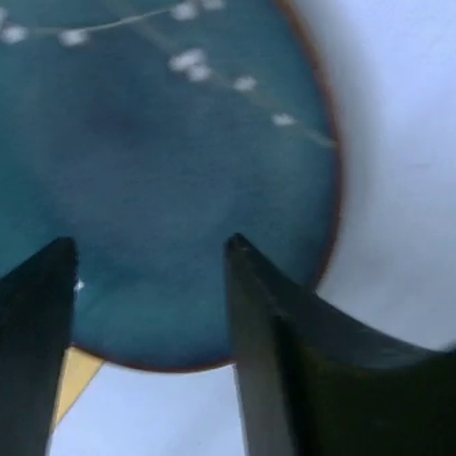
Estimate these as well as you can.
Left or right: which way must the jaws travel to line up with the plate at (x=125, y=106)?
left
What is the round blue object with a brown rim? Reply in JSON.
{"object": "plate"}
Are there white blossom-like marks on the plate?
Yes, there are white blossom-like marks on it.
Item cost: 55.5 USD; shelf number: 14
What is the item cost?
The item cost is 55.5 USD.
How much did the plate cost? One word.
Unknown
